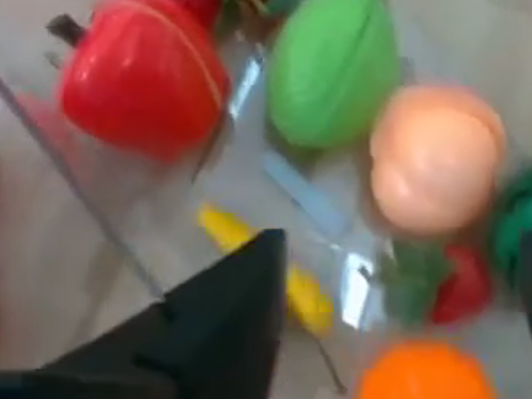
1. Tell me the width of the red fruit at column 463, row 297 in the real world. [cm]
Approx. 2.0 cm.
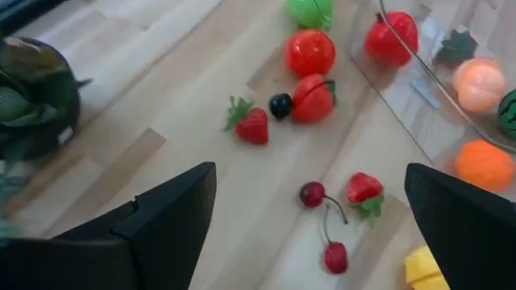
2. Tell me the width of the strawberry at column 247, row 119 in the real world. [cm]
Approx. 3.7 cm.
